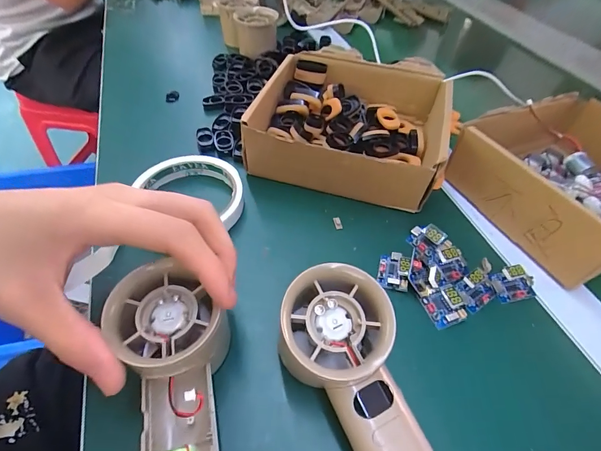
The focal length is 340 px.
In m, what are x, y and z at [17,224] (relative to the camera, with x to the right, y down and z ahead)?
(-0.126, -0.001, 0.151)

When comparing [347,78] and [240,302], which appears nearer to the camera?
[240,302]

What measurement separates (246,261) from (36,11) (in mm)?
714

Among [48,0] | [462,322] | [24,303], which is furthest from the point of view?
[48,0]

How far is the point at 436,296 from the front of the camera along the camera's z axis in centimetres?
23.9

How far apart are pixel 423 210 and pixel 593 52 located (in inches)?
32.82

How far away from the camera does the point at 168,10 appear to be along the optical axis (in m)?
0.594

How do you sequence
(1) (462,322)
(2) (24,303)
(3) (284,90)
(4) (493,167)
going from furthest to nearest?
1. (3) (284,90)
2. (4) (493,167)
3. (1) (462,322)
4. (2) (24,303)

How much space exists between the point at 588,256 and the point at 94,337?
1.004 feet

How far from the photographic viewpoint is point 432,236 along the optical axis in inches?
10.42

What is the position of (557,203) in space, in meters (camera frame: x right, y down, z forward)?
(0.178, -0.015, 0.235)

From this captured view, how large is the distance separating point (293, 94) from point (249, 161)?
0.086 metres

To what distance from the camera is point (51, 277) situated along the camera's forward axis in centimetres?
15.4

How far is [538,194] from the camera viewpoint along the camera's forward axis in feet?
0.806

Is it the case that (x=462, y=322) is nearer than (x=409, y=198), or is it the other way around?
(x=462, y=322)

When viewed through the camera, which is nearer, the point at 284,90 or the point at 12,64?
the point at 284,90

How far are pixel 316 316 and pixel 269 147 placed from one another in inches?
6.28

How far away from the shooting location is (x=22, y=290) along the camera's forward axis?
150 millimetres

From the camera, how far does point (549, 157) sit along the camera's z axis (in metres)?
0.327

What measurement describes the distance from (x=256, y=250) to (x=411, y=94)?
24.1 cm

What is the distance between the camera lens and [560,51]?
2.536 feet

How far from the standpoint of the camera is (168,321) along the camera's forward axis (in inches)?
7.07

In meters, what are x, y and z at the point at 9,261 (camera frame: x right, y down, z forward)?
(-0.128, 0.016, 0.149)
